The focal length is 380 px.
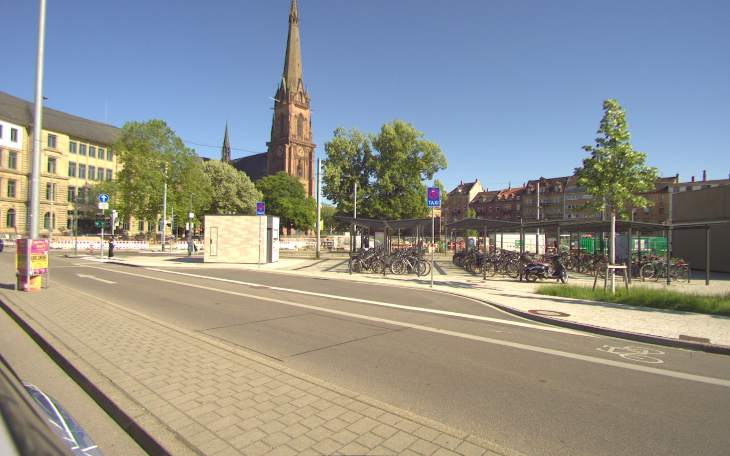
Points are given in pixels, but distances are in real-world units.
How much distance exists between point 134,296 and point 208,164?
68806mm

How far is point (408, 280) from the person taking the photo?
15266 mm

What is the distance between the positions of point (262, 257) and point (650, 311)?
18170 millimetres

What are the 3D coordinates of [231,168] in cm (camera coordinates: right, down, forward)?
(-2499, -1096, 7418)

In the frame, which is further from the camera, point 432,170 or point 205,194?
point 205,194

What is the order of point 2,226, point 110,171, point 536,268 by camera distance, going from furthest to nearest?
point 110,171
point 2,226
point 536,268

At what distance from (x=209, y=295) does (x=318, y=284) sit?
392cm

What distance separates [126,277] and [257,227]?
26.8ft

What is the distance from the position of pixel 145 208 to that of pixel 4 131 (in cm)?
2382

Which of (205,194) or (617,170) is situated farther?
(205,194)

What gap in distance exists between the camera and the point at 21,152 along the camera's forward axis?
6240cm

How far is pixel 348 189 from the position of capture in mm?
61484

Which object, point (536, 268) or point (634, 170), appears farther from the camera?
point (536, 268)

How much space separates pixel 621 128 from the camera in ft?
37.6

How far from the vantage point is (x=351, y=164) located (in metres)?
62.4

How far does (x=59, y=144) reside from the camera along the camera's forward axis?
218 ft

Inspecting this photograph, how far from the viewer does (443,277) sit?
1688 centimetres

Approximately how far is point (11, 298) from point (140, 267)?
1221cm

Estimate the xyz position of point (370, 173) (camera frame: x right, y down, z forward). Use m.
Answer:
(1.89, -9.08, 66.93)

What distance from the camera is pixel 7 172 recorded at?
59.9m

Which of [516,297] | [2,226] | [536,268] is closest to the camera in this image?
[516,297]

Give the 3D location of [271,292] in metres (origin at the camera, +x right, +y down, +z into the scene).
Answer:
(-2.58, 1.89, 11.17)

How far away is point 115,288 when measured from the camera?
1133 cm
